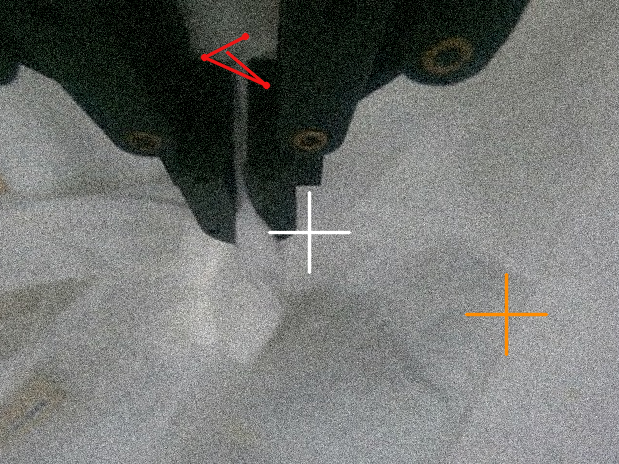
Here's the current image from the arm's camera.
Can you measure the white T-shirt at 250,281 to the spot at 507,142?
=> 0.069 m.
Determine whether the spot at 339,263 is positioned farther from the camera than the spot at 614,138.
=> Yes.
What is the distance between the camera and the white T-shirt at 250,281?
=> 0.106 m.
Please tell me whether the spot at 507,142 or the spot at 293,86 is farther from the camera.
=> The spot at 507,142.
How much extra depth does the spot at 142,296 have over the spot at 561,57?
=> 0.031 m.
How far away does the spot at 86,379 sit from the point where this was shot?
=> 0.125 m.
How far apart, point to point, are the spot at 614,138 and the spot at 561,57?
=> 0.021 m.
